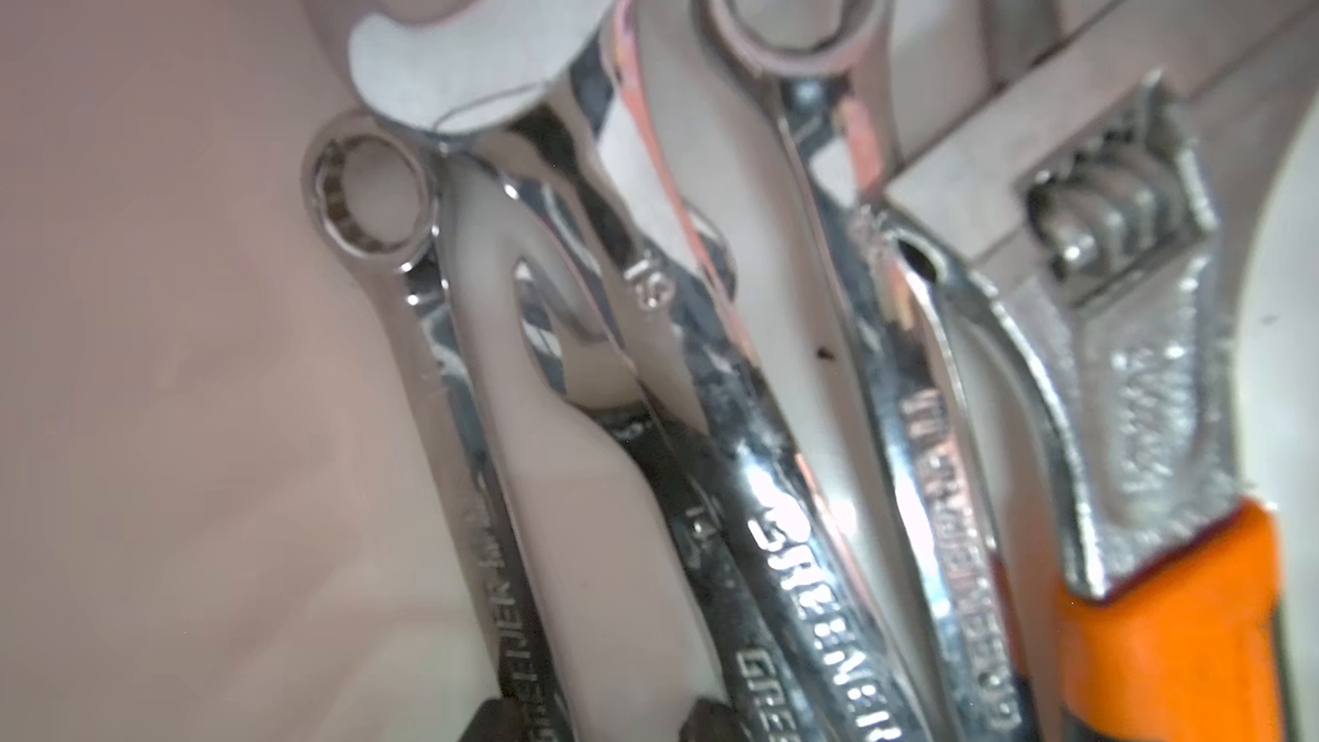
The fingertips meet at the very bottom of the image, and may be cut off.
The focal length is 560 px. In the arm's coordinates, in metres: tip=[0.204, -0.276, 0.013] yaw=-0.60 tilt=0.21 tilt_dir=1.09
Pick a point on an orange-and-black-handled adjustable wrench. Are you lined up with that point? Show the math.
Orange-and-black-handled adjustable wrench: at (1093, 193)
Where the gripper would land: (602, 732)
Offset right in the picture ≈ 0.055 m
Offset up in the picture ≈ 0.080 m
Picture right, in the arm's axes = (cos(yaw), sin(yaw)) = (cos(-0.60), sin(-0.60)) = (0.825, -0.565)
Picture up, in the arm's axes = (-sin(yaw), cos(yaw)) = (0.565, 0.825)
Move = offset right × picture right + offset up × picture up = 0.055 × (0.825, -0.565) + 0.080 × (0.565, 0.825) = (0.091, 0.035) m
New position = tip + move = (0.204, -0.276) + (0.091, 0.035) = (0.295, -0.241) m
Length of the move = √(0.091² + 0.035²) = 0.097 m
Lined up (within 0.02 m)? 0.097 ≥ 0.02, so no
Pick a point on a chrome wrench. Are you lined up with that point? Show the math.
Chrome wrench: at (821, 89)
Where the gripper would land: (602, 732)
Offset right in the picture ≈ 0.026 m
Offset up in the picture ≈ 0.092 m
Picture right, in the arm's axes = (cos(yaw), sin(yaw)) = (cos(-0.60), sin(-0.60)) = (0.825, -0.565)
Picture up, in the arm's axes = (-sin(yaw), cos(yaw)) = (0.565, 0.825)
Move = offset right × picture right + offset up × picture up = 0.026 × (0.825, -0.565) + 0.092 × (0.565, 0.825) = (0.073, 0.061) m
New position = tip + move = (0.204, -0.276) + (0.073, 0.061) = (0.277, -0.215) m
Length of the move = √(0.073² + 0.061²) = 0.095 m
Lined up (within 0.02 m)? 0.095 ≥ 0.02, so no
